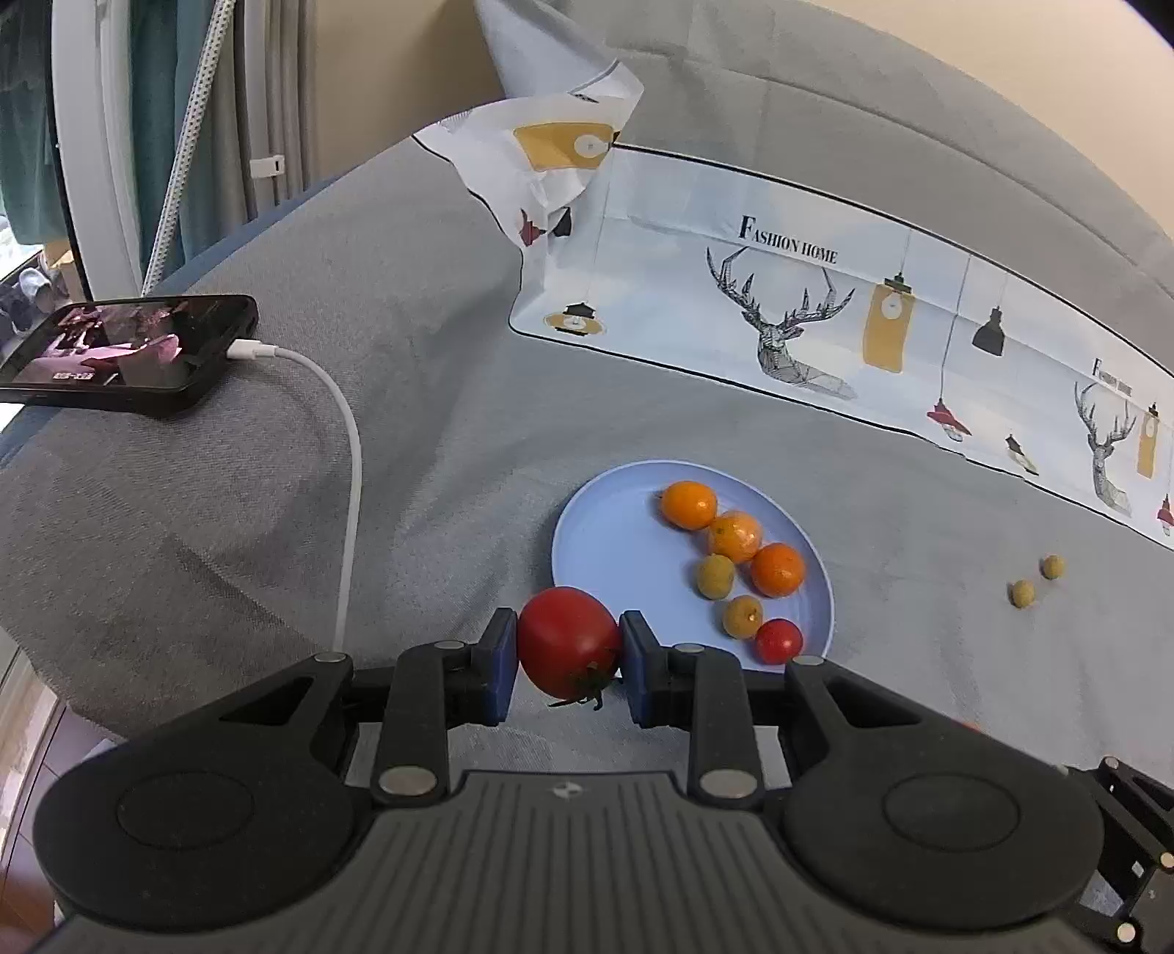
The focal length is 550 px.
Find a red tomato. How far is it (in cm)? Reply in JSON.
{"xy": [569, 637], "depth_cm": 13.1}
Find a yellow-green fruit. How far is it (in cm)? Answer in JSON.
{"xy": [715, 571], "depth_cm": 34.6}
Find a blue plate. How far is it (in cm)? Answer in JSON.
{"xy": [613, 548], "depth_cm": 36.5}
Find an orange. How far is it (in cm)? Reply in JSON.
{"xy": [776, 568], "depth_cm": 35.0}
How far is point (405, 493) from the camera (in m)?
0.341
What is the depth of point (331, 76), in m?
0.661
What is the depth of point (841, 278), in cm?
57.7
